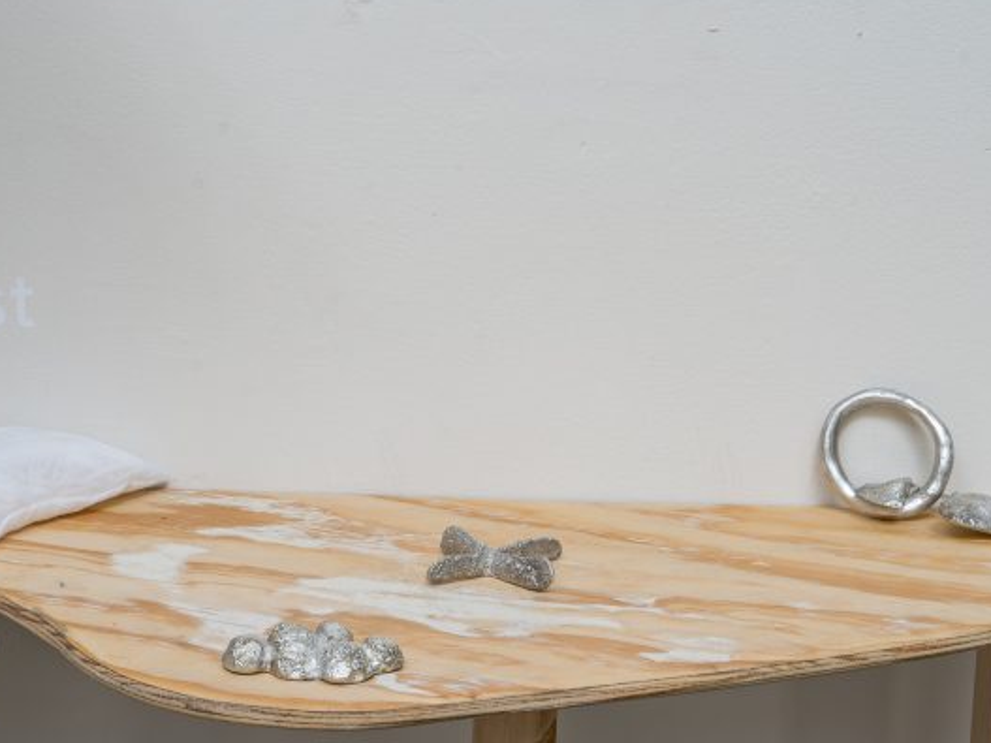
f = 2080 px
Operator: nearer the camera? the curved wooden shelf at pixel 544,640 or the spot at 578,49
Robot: curved wooden shelf at pixel 544,640
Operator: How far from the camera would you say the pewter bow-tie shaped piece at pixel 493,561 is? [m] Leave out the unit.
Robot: 1.211
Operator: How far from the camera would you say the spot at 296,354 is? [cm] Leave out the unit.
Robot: 143.9
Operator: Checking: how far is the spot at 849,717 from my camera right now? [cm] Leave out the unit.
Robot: 148.3
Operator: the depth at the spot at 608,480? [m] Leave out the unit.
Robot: 1.443
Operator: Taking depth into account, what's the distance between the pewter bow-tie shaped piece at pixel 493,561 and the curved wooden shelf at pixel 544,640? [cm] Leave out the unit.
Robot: 11.3
